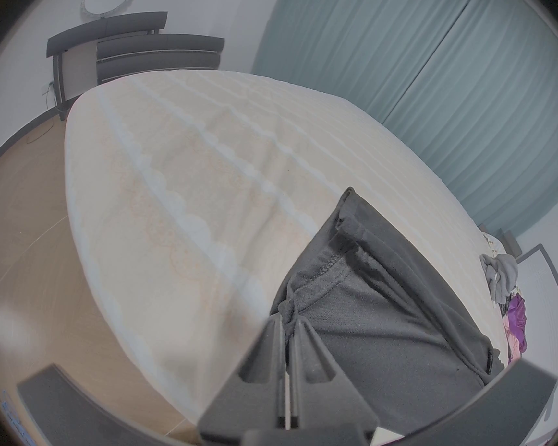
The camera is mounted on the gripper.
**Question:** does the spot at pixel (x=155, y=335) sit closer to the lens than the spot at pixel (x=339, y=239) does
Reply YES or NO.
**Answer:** YES

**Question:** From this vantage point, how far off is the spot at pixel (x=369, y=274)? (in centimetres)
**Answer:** about 13.6 cm

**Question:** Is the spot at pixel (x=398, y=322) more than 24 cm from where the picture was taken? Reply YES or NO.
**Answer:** NO

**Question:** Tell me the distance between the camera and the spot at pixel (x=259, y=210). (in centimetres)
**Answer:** about 13.6 cm

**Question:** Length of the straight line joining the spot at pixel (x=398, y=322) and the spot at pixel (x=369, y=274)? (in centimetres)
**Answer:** about 5.8 cm

